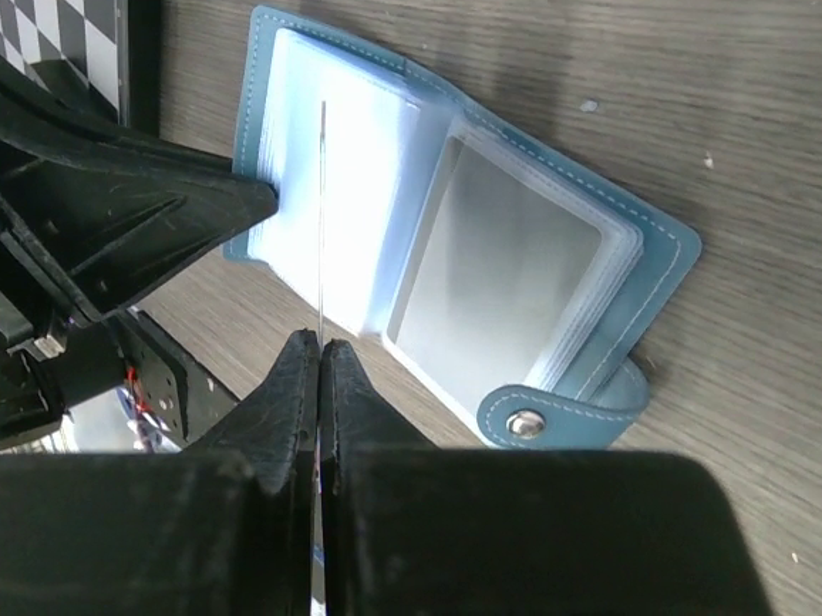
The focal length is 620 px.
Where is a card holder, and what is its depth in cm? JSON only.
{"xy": [505, 266], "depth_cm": 17.9}
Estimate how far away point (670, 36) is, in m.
0.14
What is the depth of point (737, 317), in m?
0.14
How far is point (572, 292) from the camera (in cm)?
16.5
